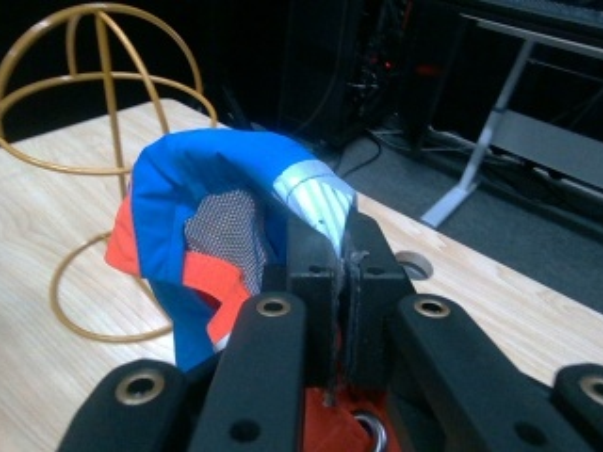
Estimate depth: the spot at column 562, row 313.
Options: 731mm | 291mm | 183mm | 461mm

461mm

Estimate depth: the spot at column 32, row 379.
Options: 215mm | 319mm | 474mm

319mm

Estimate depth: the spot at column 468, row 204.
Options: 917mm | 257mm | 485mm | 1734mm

1734mm

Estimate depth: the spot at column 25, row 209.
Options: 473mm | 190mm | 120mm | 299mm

473mm

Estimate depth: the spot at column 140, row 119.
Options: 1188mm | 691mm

691mm

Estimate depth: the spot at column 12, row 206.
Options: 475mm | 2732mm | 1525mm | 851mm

475mm

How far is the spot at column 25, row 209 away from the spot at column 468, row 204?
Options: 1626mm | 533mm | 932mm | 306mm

1626mm

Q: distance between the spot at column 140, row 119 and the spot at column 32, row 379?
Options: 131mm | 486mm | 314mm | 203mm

486mm

